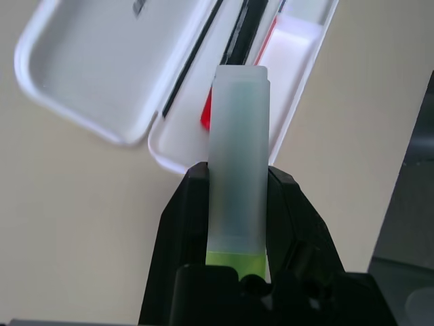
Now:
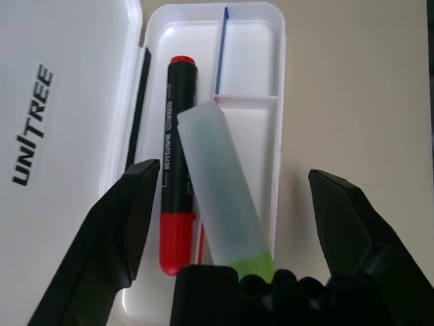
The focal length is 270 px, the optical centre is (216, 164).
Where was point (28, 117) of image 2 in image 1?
out of view
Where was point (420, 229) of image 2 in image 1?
[388, 149]
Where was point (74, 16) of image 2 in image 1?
out of view
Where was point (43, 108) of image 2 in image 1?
out of view
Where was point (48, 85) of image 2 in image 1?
out of view
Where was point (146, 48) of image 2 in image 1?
out of view
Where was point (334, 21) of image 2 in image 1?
out of view
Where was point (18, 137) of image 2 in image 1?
out of view
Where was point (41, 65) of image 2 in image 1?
out of view
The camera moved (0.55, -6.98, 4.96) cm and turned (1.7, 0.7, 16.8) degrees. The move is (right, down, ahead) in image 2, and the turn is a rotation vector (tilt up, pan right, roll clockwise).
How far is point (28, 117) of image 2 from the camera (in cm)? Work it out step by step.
Same point in image 1: out of view, so can't triangulate
Estimated depth ≈ 11.5 cm
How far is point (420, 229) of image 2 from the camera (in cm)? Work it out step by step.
Same point in image 1: (388, 149)
Lens distortion: small
Without the rotation = (388, 149) rotated by (-1.7, -0.7, -16.8) degrees = (372, 109)
Shift in y = 109 - 229 = -120 px
Pixels from centre = 109 - 164 = -55 px
Depth = (focal length × move down - pixels from centre × move ahead) / shift = (270 × (-6.98) - (-55) × 4.96) / (-120) = (-1884.6 - (-272.8)) / (-120) = -1611.8 / (-120) = 13.4 cm
